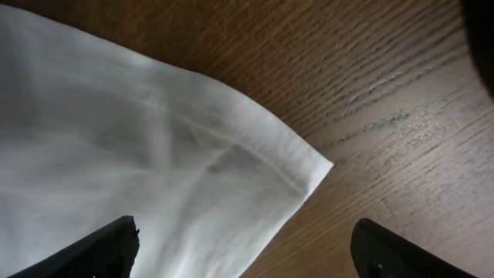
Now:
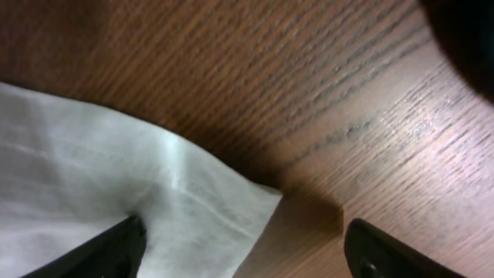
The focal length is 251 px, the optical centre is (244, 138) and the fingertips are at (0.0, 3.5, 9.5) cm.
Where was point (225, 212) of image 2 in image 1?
[288, 172]
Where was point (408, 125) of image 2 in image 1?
[438, 120]
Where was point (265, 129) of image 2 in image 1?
[328, 110]
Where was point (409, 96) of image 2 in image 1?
[443, 97]
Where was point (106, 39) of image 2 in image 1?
[216, 23]
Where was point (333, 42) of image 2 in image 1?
[392, 48]
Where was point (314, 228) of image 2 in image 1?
[352, 194]
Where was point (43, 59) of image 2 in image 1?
[163, 33]
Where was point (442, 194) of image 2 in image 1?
[455, 179]
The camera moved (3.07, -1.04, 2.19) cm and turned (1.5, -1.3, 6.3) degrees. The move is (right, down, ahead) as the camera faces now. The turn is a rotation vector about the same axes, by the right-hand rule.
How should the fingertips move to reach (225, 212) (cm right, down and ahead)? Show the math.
In image 1: (288, 172)
Lens distortion: small
With the camera's turn undone = (288, 172) rotated by (-1.5, 1.3, -6.3) degrees = (298, 173)
Disparity in x = 298 − 225 = 73 px
Pixels from centre = 298 − 244 = 54 px
Depth = (focal length × move right − pixels from centre × move ahead) ÷ disparity = (251 × 3.07 − 54 × 2.19) ÷ 73 = (770.57 − 118.26) ÷ 73 = 652.31 ÷ 73 = 8.9 cm
Right of the camera = (x − centre x) × depth ÷ focal length = (225 − 244) × 8.9 ÷ 251 = -0.7 cm
Down from the camera = (y − centre y) × depth ÷ focal length = (212 − 138) × 8.9 ÷ 251 = 2.6 cm
Offset = (right, down, depth) − fingertips = (-0.7, 2.6, 8.9) − (0.0, 3.5, 9.5) = (-0.7, -0.9, -0.6) cm
Between the fingers? yes
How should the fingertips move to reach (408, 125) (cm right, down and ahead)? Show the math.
In image 1: (438, 120)
Lens distortion: small
With the camera's turn undone = (438, 120) rotated by (-1.5, 1.3, -6.3) degrees = (444, 105)
Disparity in x = 444 − 408 = 36 px
Pixels from centre = 444 − 244 = 200 px
Depth = (focal length × move right − pixels from centre × move ahead) ÷ disparity = (251 × 3.07 − 200 × 2.19) ÷ 36 = (770.57 − 438) ÷ 36 = 332.57 ÷ 36 = 9.2 cm
Right of the camera = (x − centre x) × depth ÷ focal length = (408 − 244) × 9.2 ÷ 251 = 6.0 cm
Down from the camera = (y − centre y) × depth ÷ focal length = (125 − 138) × 9.2 ÷ 251 = -0.5 cm
Offset = (right, down, depth) − fingertips = (6.0, -0.5, 9.2) − (0.0, 3.5, 9.5) = (6.0, -4.0, -0.3) cm
Between the fingers? no
